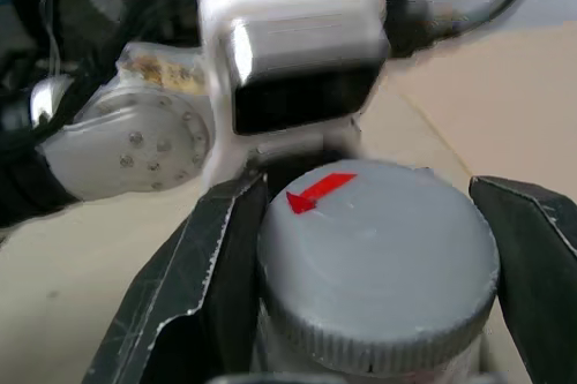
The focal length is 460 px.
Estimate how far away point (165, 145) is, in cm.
18.8
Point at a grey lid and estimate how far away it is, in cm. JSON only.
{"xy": [381, 276], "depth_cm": 8.0}
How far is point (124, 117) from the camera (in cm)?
18.3
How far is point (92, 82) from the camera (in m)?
0.166
